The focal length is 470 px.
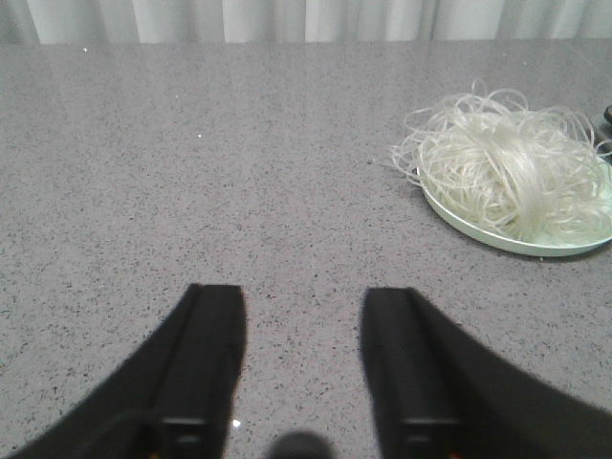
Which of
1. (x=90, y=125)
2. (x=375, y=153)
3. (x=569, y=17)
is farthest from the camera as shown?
(x=569, y=17)

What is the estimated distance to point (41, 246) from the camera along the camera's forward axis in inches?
15.25

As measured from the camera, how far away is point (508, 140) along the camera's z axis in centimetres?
38.0

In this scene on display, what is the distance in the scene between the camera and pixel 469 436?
75 millimetres

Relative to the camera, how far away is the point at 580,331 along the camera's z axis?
32.5 centimetres

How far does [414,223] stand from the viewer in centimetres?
41.1

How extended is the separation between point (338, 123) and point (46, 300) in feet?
1.128

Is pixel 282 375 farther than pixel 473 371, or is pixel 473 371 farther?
pixel 282 375

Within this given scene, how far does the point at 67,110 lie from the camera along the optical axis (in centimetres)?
56.6

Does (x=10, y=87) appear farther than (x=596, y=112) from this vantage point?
Yes

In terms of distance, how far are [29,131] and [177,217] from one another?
0.803 feet

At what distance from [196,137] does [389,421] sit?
0.472 meters

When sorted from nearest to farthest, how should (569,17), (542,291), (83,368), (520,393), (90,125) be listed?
(520,393), (83,368), (542,291), (90,125), (569,17)

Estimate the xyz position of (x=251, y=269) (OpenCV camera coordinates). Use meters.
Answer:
(-0.044, 0.048, 0.367)

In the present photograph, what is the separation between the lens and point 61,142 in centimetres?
50.9

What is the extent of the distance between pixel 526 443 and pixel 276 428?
23.7 centimetres

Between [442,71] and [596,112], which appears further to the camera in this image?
[442,71]

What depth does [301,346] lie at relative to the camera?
31.4cm

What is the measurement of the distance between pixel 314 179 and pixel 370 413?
236 mm

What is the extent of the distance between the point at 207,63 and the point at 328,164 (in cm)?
30.3

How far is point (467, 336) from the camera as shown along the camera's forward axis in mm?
89

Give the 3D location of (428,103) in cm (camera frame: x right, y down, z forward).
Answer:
(15.2, -13.0, 58.4)

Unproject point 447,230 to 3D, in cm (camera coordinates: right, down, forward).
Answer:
(12.1, 2.0, 40.4)
